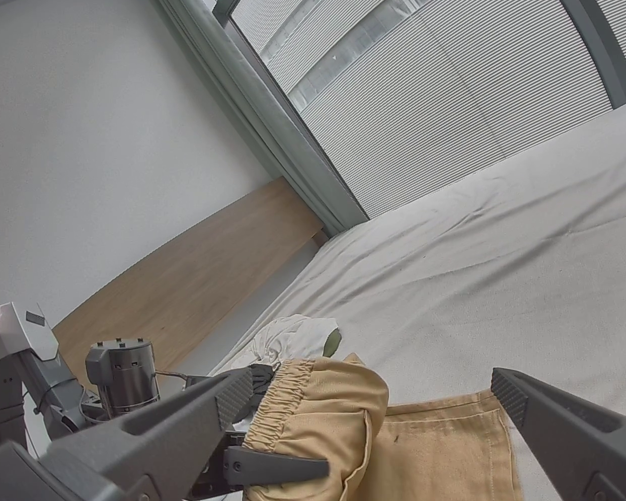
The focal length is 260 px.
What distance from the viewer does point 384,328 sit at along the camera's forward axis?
0.47 metres

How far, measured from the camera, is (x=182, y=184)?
123.4cm

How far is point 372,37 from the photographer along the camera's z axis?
949 mm

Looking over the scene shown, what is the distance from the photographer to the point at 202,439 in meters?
0.06

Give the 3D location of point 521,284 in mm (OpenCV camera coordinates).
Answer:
(301, 53, 302)

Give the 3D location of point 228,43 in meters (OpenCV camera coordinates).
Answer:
(-0.526, -1.129, 1.209)

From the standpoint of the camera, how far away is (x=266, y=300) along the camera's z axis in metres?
1.27

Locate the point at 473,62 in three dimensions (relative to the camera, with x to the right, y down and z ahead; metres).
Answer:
(0.612, -0.769, 0.764)

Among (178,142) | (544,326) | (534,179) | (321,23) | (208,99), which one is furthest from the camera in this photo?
(208,99)

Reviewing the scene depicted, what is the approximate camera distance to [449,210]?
2.423 ft

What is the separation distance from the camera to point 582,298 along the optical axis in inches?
7.99

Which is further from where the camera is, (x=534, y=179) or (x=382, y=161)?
(x=382, y=161)

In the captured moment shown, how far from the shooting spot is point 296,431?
169 mm

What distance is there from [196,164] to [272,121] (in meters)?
0.46

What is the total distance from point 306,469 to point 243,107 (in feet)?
5.15

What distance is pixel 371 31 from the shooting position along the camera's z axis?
36.88 inches

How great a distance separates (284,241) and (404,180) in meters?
0.69

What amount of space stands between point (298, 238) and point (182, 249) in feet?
1.93

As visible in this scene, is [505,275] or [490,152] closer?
[505,275]

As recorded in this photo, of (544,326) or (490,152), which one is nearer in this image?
(544,326)

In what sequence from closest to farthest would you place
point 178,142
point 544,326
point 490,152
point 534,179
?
point 544,326
point 534,179
point 490,152
point 178,142

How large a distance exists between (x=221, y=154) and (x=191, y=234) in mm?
552

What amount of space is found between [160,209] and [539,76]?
5.586 ft
